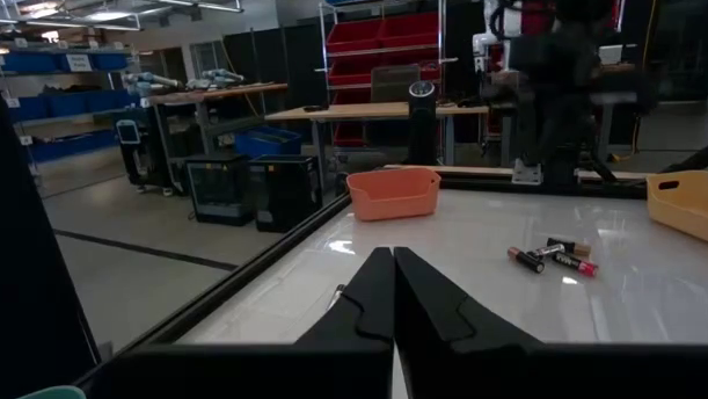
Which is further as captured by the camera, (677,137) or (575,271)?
(677,137)

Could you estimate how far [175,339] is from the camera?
37.3 cm

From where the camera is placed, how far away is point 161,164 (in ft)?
12.194

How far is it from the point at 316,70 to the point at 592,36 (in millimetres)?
3935

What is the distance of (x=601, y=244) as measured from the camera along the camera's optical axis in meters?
0.487

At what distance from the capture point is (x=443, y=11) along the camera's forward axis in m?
3.392

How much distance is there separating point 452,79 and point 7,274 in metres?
3.404

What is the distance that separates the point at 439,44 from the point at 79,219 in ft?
11.860

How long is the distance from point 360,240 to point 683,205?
0.474 meters

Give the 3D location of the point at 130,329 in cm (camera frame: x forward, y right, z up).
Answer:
(177.0, -106.2, -61.9)

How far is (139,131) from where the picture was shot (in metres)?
3.651

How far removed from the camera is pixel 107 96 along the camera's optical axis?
4.671 meters

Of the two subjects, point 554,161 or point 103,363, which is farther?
point 554,161

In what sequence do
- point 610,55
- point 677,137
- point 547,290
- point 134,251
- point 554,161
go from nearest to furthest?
point 547,290, point 554,161, point 610,55, point 134,251, point 677,137

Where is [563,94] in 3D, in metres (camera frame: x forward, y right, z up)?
(0.410, 0.231, 0.116)

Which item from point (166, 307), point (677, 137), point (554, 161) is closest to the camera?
point (554, 161)

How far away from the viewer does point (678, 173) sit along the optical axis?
54.7cm

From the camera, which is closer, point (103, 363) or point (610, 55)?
point (103, 363)

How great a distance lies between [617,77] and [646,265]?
0.224 meters

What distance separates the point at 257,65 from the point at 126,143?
1.703m

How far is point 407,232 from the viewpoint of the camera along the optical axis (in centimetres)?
57.2

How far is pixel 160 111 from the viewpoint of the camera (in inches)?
138.41

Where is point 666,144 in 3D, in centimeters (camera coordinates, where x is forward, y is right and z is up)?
(338.1, 285.4, 50.2)
